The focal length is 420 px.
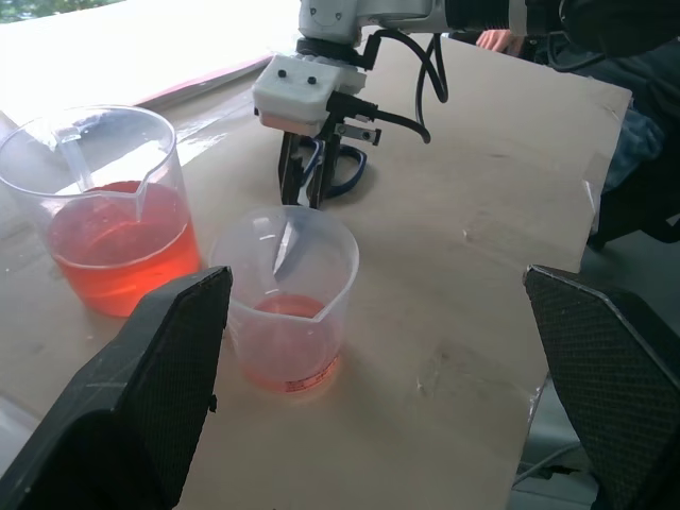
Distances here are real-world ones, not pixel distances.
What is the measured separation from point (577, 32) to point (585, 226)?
0.586 feet

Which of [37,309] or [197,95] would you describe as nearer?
[37,309]

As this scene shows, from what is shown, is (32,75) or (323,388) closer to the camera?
(323,388)

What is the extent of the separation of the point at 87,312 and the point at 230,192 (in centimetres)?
14.8

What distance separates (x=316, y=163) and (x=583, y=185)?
0.267 meters

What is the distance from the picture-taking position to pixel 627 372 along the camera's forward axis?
6.6 centimetres

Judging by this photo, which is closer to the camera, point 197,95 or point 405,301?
point 405,301

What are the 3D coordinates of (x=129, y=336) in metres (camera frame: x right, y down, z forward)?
(-0.033, 0.013, 0.066)

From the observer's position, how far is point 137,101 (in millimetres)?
428

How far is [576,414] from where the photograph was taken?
78 mm

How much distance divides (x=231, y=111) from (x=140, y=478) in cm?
45.4

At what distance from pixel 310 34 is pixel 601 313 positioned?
0.871 feet

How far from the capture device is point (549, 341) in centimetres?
8.6

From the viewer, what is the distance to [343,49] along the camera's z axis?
0.282 metres

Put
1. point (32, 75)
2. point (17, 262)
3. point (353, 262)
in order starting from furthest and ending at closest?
1. point (32, 75)
2. point (17, 262)
3. point (353, 262)

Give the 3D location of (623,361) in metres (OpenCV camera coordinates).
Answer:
(0.045, 0.017, 0.067)

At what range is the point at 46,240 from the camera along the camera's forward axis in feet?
0.748

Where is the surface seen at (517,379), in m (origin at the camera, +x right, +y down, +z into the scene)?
(0.111, 0.079, 0.265)

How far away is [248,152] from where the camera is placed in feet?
1.351

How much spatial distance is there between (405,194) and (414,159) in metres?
0.058

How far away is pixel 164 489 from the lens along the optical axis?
0.213ft

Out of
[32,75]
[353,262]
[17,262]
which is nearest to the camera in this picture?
[353,262]

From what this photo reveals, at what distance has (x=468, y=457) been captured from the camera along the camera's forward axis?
0.231m
